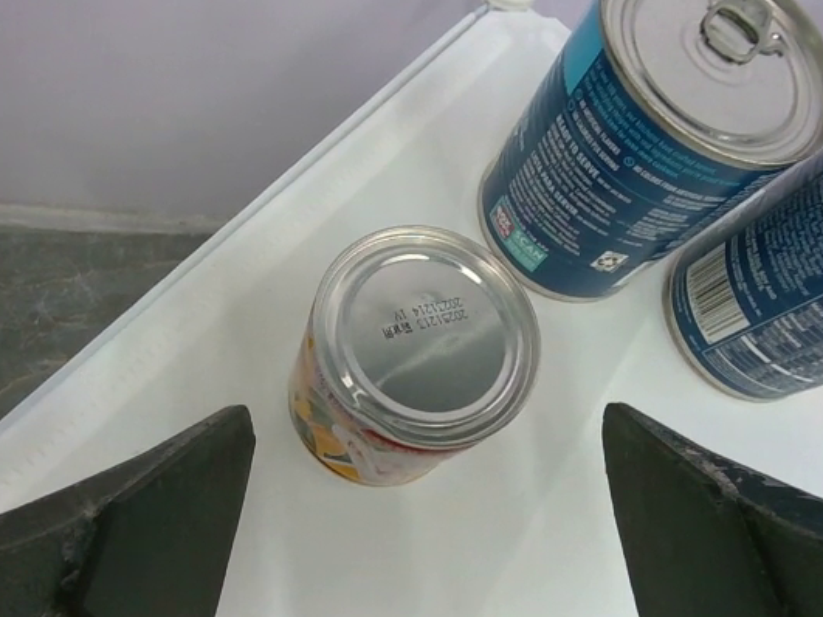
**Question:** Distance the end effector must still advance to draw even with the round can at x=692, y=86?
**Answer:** about 3.6 inches

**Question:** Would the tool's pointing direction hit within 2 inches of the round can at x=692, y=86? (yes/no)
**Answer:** no

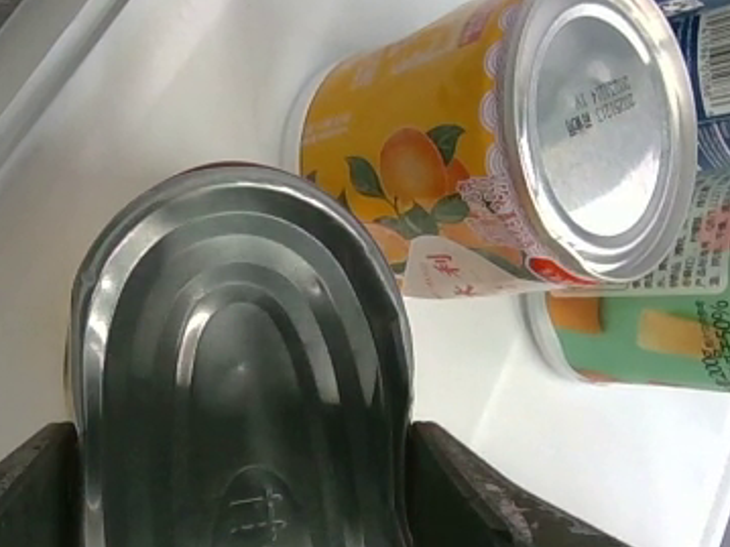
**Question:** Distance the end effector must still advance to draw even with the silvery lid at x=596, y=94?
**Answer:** about 2.3 inches

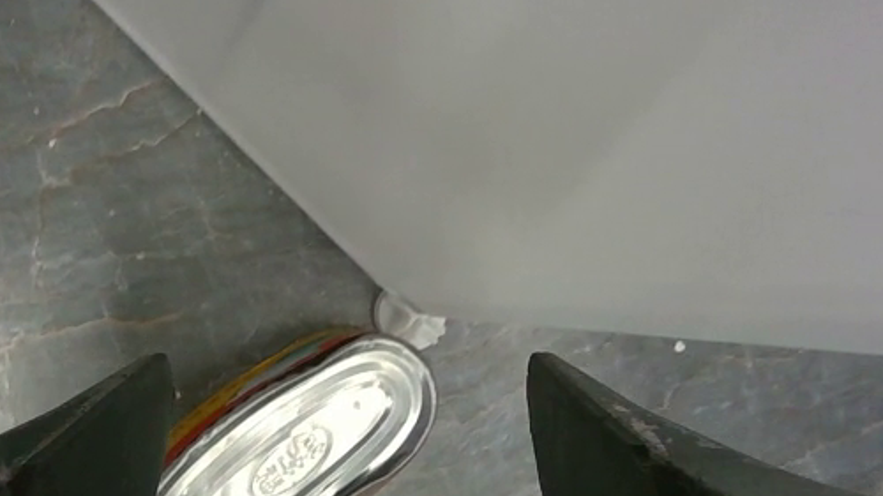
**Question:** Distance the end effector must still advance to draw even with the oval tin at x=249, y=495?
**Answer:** about 1.1 inches

